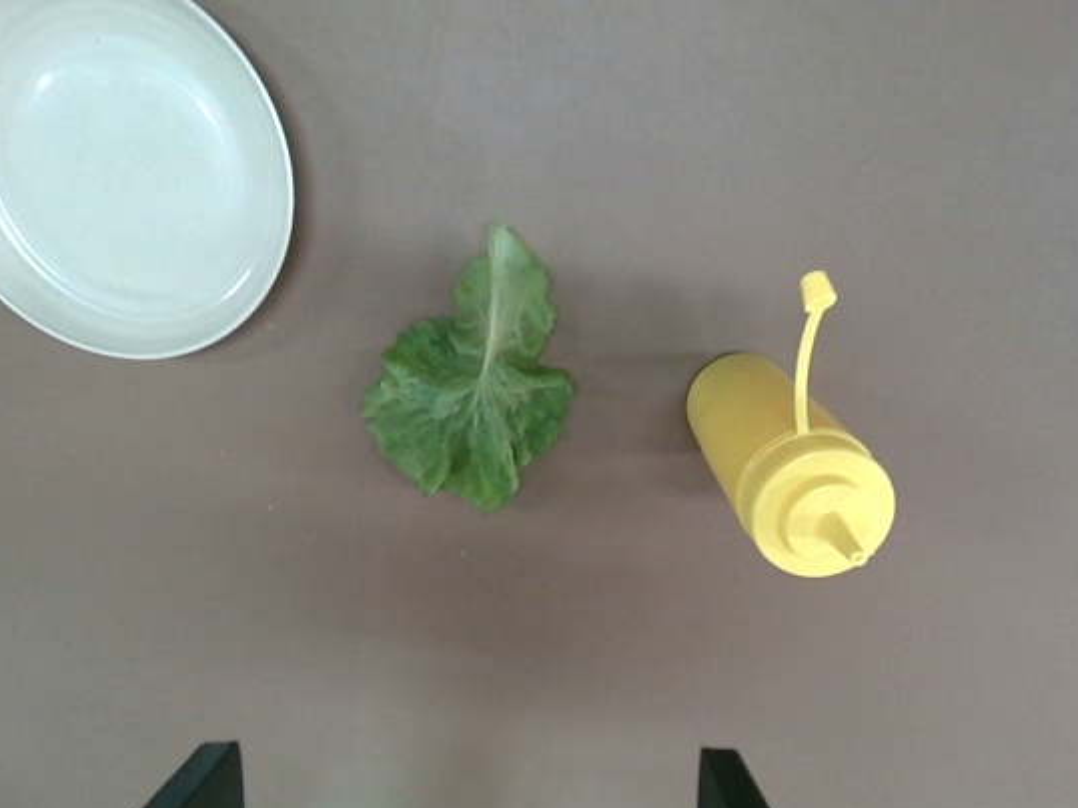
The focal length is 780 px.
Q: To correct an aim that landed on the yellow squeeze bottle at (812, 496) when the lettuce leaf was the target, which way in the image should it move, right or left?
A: Left
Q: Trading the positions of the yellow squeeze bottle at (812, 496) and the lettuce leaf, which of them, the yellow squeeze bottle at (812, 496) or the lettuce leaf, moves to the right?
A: The lettuce leaf
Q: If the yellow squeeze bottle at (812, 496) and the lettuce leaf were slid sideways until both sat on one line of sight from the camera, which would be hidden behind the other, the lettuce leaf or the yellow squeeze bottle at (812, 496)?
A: The lettuce leaf
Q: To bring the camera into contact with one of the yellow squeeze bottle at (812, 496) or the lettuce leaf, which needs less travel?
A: The yellow squeeze bottle
